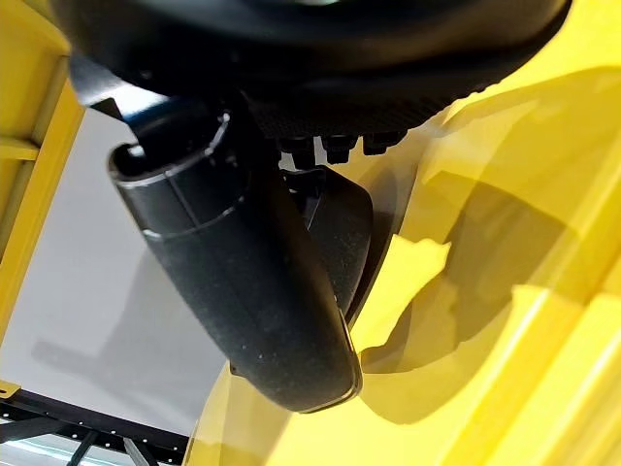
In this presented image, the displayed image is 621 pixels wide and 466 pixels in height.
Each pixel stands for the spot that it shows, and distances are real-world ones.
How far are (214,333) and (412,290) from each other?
7.5 cm

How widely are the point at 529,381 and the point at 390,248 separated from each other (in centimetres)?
7.5

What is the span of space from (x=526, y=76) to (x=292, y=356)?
4.75 inches

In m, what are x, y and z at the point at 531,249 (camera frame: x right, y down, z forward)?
(0.056, 0.002, 0.074)

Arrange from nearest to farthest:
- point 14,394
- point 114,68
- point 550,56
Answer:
point 114,68, point 550,56, point 14,394

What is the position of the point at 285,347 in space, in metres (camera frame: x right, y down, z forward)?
(-0.006, 0.024, 0.067)

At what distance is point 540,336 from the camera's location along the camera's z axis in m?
0.066

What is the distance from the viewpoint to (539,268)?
0.070 meters

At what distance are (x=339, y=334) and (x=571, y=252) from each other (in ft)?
0.182

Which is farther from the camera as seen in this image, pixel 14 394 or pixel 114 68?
pixel 14 394

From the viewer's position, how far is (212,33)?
0.040 metres

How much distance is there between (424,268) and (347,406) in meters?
0.062

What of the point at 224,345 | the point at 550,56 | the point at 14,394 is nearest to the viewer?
the point at 224,345

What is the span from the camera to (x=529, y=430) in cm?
6.2

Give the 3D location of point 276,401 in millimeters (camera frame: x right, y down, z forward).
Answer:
(-9, 44, 81)

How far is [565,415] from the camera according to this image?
0.058 meters

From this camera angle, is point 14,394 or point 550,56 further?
point 14,394

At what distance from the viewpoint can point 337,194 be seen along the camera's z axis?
0.456 feet

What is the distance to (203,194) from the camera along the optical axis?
0.047 meters

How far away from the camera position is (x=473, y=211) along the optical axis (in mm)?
98

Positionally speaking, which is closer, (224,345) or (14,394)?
(224,345)

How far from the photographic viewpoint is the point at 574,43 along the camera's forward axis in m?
0.088

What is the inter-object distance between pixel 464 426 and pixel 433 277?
4.6cm
